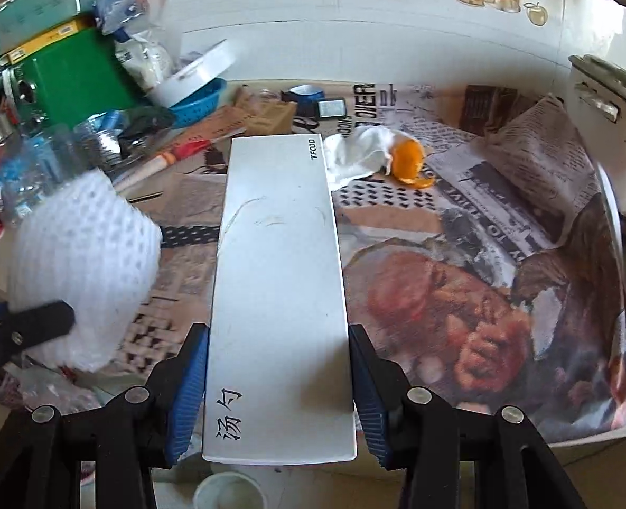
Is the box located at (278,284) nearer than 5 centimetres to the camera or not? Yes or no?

No

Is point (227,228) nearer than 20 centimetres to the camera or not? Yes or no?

Yes

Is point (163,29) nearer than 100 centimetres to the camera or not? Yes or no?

Yes

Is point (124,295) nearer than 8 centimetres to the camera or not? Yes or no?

No

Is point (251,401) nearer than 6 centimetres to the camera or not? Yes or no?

No

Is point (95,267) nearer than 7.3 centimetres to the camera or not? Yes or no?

No

